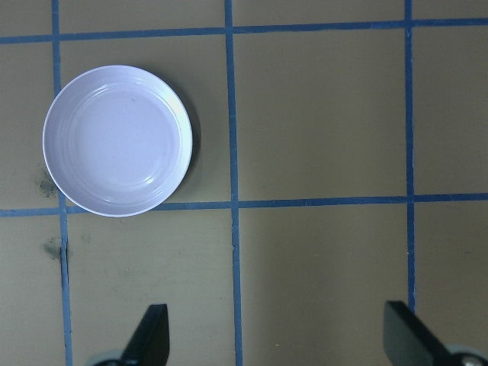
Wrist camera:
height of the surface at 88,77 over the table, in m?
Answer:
Its height is 0.023 m.
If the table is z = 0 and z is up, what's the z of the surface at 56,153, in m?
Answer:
It's 0.018 m up.
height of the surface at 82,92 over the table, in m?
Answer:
It's 0.015 m up.
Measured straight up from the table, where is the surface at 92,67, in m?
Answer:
Its height is 0.000 m.
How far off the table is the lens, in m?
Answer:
The camera is at 0.484 m.
